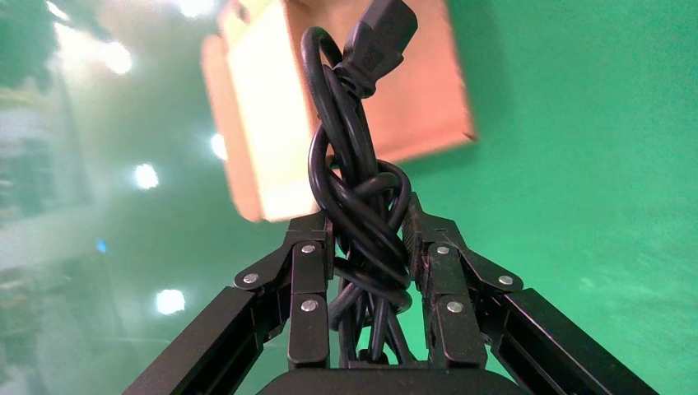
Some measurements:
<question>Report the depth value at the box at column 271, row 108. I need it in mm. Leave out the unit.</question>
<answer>535</answer>
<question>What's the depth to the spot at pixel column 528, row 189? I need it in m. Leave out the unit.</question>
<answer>0.382</answer>
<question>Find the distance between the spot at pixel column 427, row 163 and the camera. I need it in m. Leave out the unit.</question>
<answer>0.433</answer>
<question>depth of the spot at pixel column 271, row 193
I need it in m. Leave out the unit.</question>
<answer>0.554</answer>
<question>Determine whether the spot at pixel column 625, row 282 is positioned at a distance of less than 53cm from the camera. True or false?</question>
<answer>true</answer>
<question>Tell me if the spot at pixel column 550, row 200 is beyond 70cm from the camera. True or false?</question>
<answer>false</answer>
